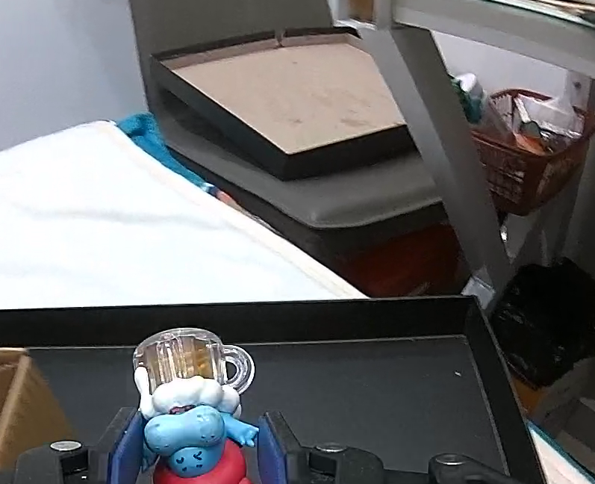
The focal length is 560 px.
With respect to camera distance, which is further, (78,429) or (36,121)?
(36,121)

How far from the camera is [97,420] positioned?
1.017ft

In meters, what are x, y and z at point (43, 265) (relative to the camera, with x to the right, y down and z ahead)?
(-0.225, 0.019, 0.461)

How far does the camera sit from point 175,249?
18.91 inches

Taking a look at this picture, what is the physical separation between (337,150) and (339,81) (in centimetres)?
26.3

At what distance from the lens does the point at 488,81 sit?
0.820 meters

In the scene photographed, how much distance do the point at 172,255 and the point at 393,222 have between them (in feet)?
0.864

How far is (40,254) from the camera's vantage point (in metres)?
0.478

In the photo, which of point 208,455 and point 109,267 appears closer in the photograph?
point 208,455

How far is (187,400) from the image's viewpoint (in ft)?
0.430

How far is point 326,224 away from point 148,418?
44.6 cm

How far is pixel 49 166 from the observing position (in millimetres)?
635

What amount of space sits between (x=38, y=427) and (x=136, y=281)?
23.4 centimetres

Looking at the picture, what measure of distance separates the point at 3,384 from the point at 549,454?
0.989 ft

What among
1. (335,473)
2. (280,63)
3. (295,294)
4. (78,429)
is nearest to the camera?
(335,473)

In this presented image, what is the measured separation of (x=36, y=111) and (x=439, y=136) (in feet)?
4.724

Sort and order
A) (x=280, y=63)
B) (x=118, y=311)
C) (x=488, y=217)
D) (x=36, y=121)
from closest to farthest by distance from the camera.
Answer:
(x=118, y=311)
(x=488, y=217)
(x=280, y=63)
(x=36, y=121)

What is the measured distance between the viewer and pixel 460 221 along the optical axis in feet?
1.936

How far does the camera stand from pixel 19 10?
4.523ft

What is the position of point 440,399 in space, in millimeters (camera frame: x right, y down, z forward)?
(91, 95, 331)

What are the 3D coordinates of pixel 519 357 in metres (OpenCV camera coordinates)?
(0.299, 0.144, 0.687)

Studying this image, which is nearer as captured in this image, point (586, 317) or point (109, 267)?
point (109, 267)

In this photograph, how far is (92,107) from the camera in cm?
165.7
